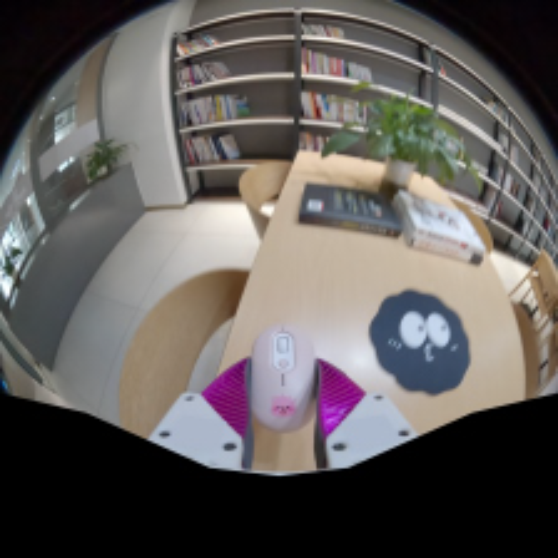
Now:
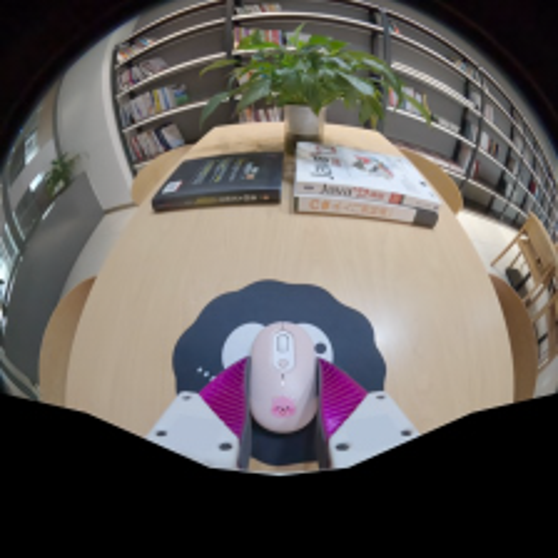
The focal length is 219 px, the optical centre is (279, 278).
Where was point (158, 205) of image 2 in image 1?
[306, 219]
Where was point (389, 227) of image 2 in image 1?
[458, 264]
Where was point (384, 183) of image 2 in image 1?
[456, 233]
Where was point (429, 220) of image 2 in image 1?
[477, 260]
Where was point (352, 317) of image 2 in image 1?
[452, 313]
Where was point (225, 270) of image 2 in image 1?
[384, 280]
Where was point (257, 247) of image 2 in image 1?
[397, 268]
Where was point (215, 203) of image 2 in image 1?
[356, 229]
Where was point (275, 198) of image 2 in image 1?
[397, 233]
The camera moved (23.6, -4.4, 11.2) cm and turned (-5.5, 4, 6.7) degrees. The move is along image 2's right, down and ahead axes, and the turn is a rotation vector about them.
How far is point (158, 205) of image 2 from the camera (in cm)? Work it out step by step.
In image 1: (306, 219)
Lens distortion: too large to triangulate
Estimated depth: about 34.9 cm
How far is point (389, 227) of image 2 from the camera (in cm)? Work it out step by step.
In image 1: (458, 264)
Lens distortion: too large to triangulate
Estimated depth: about 32.2 cm
